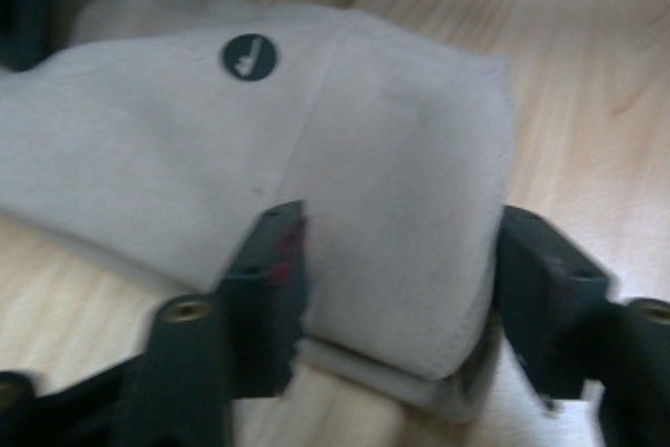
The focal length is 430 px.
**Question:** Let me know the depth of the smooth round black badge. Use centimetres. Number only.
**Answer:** 11.9

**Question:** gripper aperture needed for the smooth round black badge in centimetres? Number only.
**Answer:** 1.5

